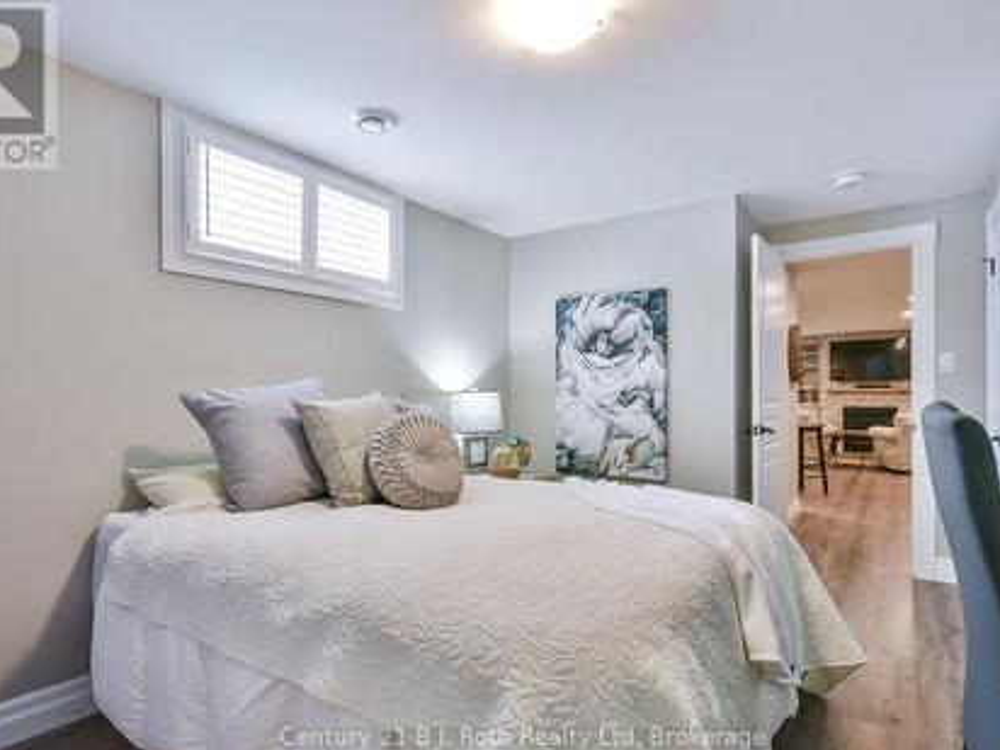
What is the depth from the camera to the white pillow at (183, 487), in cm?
204.1
